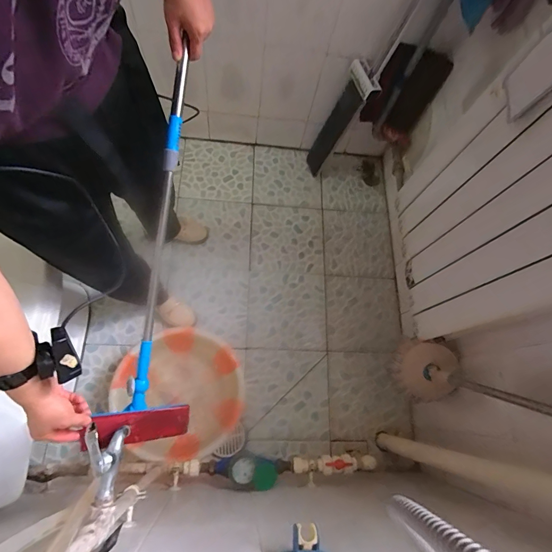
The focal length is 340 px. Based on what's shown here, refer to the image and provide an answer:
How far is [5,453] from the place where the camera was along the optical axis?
0.72m

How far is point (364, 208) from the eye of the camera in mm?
1484

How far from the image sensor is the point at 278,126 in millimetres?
1415

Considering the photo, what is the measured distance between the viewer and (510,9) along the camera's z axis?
80.8 cm

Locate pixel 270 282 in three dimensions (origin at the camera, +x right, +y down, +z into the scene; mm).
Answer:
(-20, 26, 1334)

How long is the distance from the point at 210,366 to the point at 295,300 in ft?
1.31

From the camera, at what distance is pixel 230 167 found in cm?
147.4

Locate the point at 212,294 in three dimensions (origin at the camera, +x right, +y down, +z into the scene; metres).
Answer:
(-0.242, 0.072, 1.300)

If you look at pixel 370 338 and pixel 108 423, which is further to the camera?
pixel 370 338

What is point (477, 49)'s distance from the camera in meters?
0.94

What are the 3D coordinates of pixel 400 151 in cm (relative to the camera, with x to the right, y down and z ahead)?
(46.6, -46.6, 127.6)

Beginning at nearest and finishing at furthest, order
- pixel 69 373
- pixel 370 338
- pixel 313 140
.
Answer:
pixel 69 373, pixel 370 338, pixel 313 140

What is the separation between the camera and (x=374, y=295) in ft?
4.41

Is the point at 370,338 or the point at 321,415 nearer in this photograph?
the point at 321,415

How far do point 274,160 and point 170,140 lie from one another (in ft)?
3.37

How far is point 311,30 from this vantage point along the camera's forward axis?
108.9 centimetres

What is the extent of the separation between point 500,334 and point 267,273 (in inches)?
30.91

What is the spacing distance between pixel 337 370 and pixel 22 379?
990 mm

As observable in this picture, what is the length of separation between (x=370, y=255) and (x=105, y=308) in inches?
40.08

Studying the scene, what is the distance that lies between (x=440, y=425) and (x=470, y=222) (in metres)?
0.64

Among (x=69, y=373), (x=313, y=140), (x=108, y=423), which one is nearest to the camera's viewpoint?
(x=69, y=373)

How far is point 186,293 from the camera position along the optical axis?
1.25 meters

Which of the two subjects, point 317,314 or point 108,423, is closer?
point 108,423
